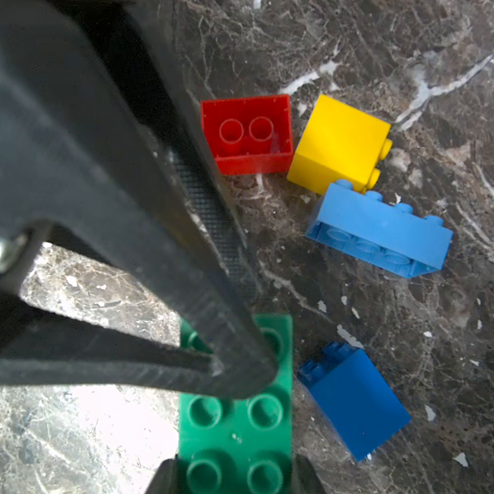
- Suppose something hits the yellow brick seen at (337, 142) on the side opposite the loose red brick seen at (250, 134). Does the yellow brick seen at (337, 142) move left or right in the image?
= left
- If a sonar at the camera pinged, whose echo would come back last, the long dark green brick seen at (237, 443) or the light blue brick seen at (379, 233)?
= the light blue brick
- If the gripper drifted off the yellow brick seen at (337, 142) and ended up over the long dark green brick seen at (237, 443), which way did it drift, right or left?
= left
- Is it true or false that the light blue brick seen at (379, 233) lies on the side of the long dark green brick seen at (237, 443) opposite the right?
= false
- Would a depth camera at this viewpoint give the long dark green brick seen at (237, 443) a lesser depth reading than the loose red brick seen at (250, 134)?
= yes
- So that the arms' paths don't cross, which object should the right-hand arm in the image handle, the light blue brick seen at (379, 233) or the loose red brick seen at (250, 134)?
= the light blue brick
